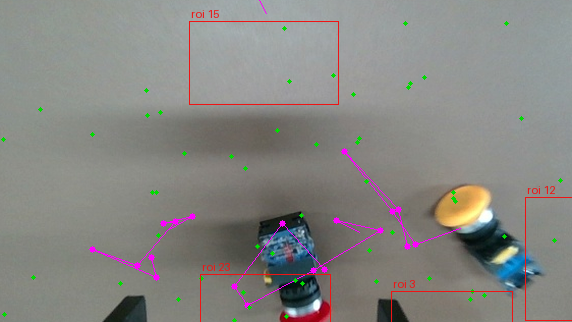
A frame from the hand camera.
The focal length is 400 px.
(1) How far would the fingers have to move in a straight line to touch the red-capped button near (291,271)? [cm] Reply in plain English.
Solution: The distance from the fingertips to the red-capped button near (291,271) is 11.0 cm.
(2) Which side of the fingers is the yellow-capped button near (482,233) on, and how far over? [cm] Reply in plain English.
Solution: For the fingers to line up with the yellow-capped button near (482,233), the hand should shift 14.5 cm to the right.
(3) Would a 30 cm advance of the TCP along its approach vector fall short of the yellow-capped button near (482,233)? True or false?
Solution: false
